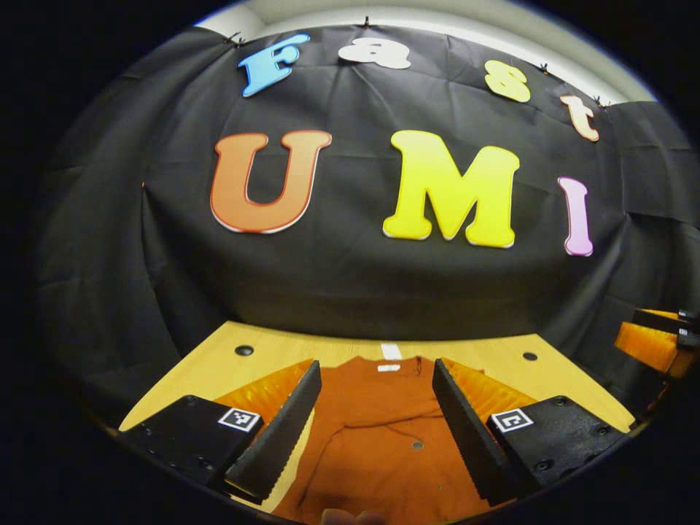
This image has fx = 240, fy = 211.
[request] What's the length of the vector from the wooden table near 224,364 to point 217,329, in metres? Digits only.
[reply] 0.188
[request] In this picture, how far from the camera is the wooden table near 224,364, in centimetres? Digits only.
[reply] 53.8
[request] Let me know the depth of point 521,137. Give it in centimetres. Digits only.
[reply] 46.1
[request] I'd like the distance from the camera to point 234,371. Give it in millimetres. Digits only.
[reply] 517
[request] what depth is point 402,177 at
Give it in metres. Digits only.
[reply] 0.517
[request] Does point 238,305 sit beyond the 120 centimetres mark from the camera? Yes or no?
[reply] no
